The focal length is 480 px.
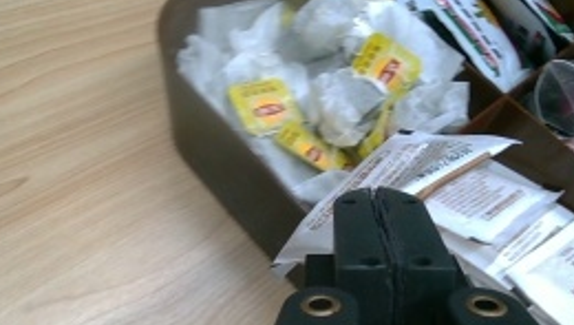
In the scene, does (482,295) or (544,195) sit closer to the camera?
(482,295)

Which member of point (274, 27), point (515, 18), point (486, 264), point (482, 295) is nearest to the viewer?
point (482, 295)

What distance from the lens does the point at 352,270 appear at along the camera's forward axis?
0.078 metres

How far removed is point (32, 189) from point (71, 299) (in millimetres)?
58

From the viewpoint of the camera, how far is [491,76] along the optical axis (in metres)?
0.233

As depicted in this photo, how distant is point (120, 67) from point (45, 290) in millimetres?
129

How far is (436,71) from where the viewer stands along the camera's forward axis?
0.235 m

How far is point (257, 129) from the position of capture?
216 mm

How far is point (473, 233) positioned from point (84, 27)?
241 millimetres

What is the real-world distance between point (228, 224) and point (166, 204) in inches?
1.21

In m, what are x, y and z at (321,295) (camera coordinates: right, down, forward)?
(0.005, 0.021, 0.073)

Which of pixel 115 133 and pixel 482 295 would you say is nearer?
pixel 482 295

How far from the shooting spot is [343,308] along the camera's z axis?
69mm

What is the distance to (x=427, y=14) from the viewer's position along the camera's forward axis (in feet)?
0.813

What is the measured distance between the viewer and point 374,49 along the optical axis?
241mm

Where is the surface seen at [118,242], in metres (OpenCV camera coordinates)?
(-0.075, 0.036, 0.218)

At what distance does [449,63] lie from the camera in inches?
9.17

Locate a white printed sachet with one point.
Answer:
(405, 160)
